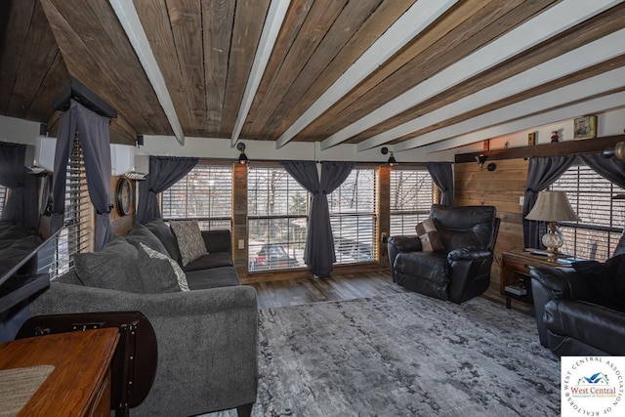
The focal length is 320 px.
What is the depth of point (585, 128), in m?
3.60
